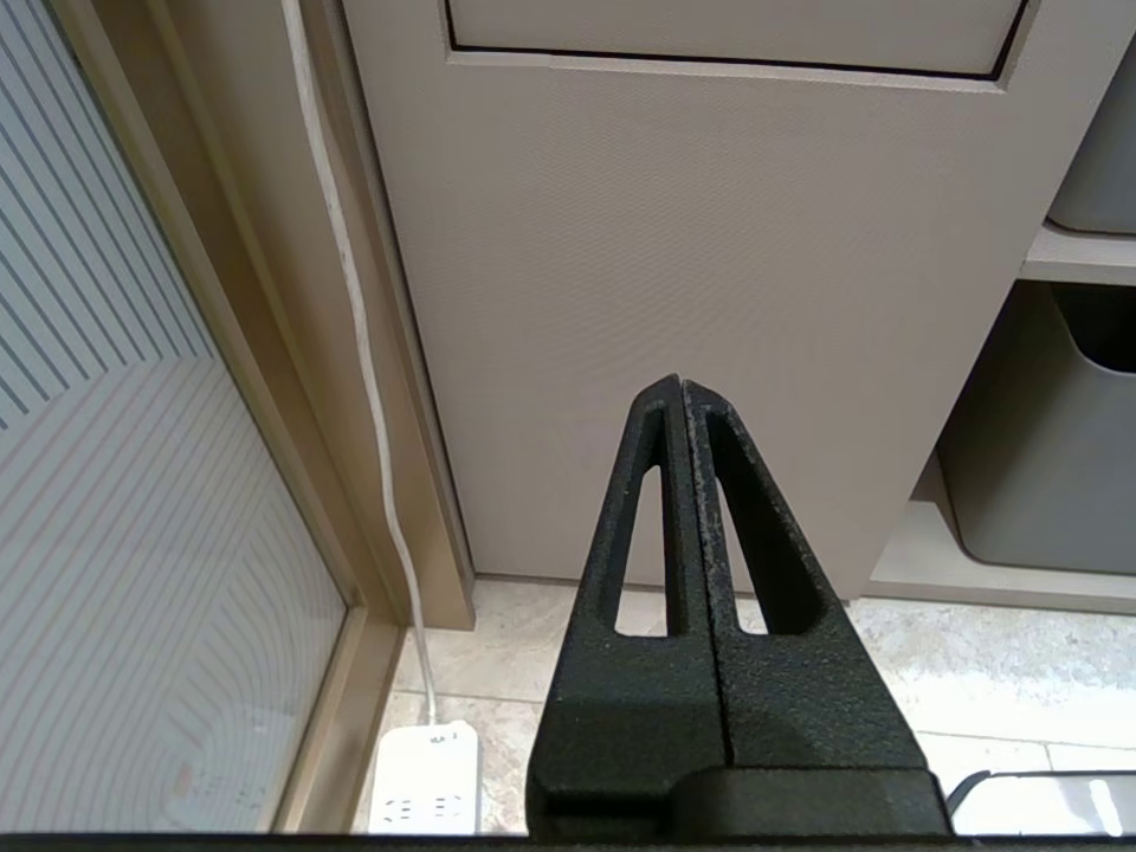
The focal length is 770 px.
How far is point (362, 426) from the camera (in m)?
0.61
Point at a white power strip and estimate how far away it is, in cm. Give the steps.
Location: (427, 776)
Edges: (374, 778), (479, 778)
Span in the image = 479 - 374 = 105 px
Physical span ≈ 9.7 cm
Depth = focal length · physical span / span in the image = 770 · 9.7 / 105 = 71.1 cm
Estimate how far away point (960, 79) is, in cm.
42.2
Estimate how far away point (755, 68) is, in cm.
42.6
